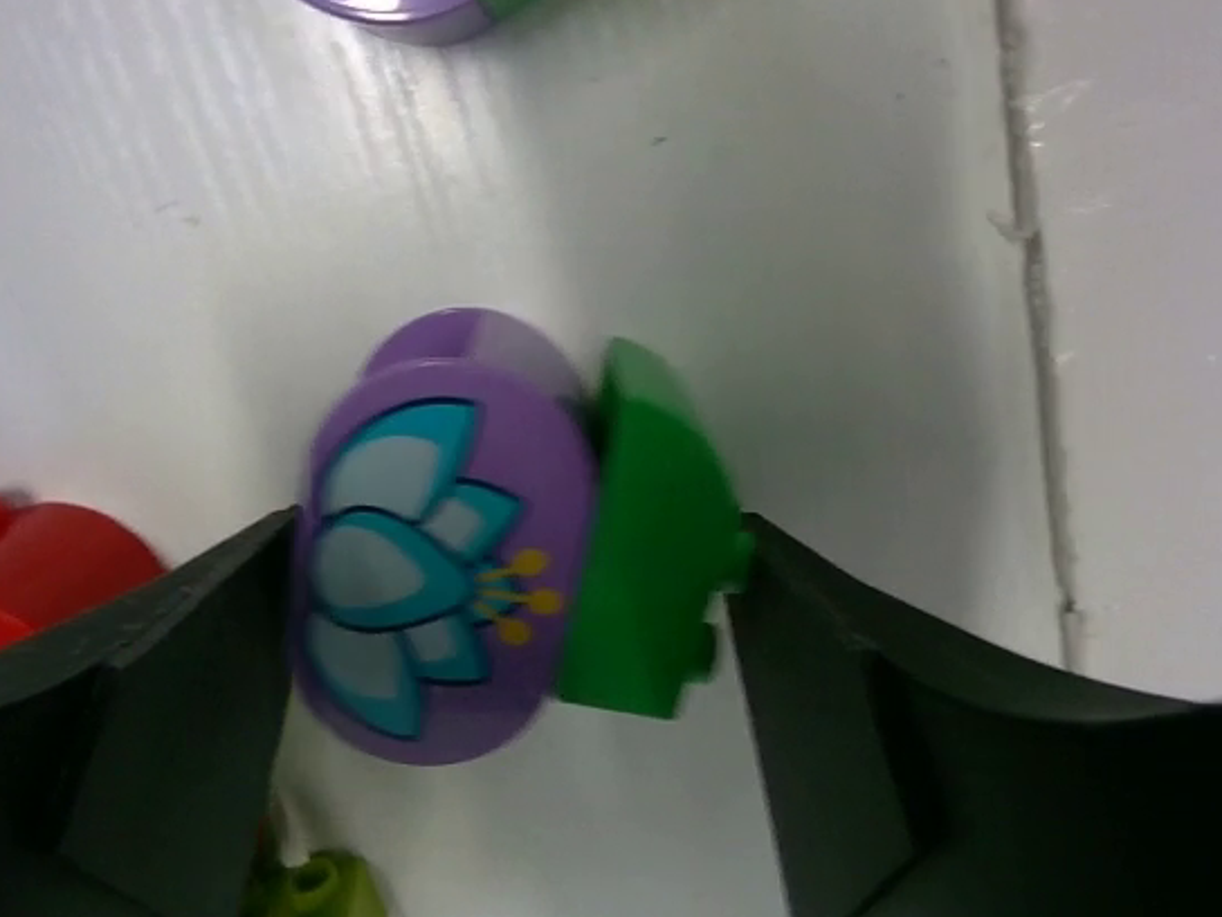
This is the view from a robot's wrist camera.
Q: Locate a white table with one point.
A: (97, 223)
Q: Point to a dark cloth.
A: not in this picture
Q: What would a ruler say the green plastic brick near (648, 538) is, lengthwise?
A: 0.045 meters
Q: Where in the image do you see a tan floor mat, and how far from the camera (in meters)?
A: not visible
